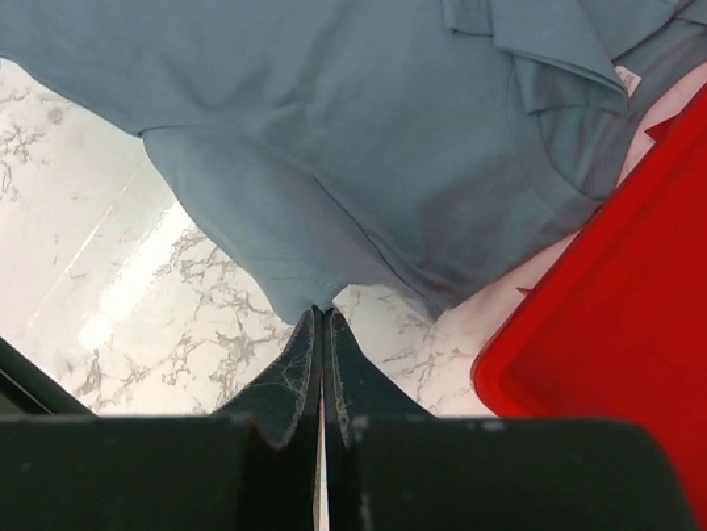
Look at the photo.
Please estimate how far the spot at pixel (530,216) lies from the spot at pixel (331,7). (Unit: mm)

215 millimetres.

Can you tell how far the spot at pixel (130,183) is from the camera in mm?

392 millimetres.

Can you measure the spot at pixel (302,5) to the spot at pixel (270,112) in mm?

84 millimetres.

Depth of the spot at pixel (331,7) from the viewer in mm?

381 millimetres.

